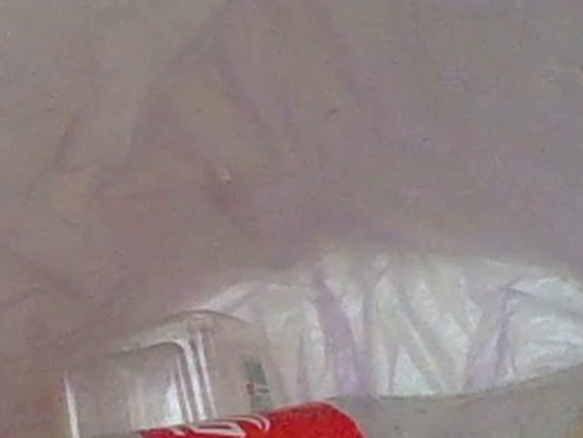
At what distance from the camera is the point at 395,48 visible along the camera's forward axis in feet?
0.616

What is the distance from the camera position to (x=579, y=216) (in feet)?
0.777

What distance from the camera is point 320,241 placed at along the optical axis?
0.926 feet

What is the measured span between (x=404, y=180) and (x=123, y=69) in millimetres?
90

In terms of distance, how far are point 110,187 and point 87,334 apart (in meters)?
0.055

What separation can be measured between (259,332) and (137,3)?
0.147 m

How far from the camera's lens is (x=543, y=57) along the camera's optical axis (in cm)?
17.7

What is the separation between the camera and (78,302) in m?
0.243

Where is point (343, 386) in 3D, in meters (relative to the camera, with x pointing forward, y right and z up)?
(0.287, 0.017, -0.055)

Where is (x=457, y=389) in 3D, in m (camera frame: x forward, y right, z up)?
(0.283, 0.053, -0.054)

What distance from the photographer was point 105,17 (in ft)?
0.553

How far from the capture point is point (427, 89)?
20.1cm

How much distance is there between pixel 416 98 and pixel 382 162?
0.108 ft

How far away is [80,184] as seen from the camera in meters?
0.212

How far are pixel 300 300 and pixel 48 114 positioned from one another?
131 mm

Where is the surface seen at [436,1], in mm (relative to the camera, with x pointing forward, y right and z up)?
(171, 27, 40)

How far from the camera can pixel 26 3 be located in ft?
0.518
